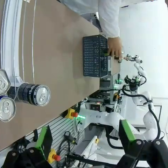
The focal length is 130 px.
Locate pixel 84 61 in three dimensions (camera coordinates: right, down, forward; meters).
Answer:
(0.006, -0.160, 0.869)

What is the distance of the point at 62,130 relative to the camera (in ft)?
3.043

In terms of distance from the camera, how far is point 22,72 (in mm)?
412

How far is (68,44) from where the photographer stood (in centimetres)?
68.9

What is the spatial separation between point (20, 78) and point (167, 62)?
14.293 ft

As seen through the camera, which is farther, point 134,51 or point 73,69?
point 134,51

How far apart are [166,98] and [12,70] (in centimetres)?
455.5

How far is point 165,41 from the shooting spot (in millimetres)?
3408

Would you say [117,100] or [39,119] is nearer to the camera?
[39,119]

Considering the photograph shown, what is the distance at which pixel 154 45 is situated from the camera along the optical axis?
3596 millimetres

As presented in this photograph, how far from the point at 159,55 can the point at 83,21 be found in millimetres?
3739

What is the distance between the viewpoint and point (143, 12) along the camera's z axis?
3.486 metres

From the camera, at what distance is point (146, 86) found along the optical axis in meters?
3.975

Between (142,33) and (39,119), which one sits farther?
(142,33)

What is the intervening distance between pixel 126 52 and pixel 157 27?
4.613 feet

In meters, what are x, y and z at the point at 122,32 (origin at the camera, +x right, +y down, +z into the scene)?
(1.315, -1.743, 3.950)

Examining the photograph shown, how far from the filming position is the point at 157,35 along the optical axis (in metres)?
3.492

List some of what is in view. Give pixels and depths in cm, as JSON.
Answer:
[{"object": "Pepsi can", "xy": [34, 94], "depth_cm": 29.6}]
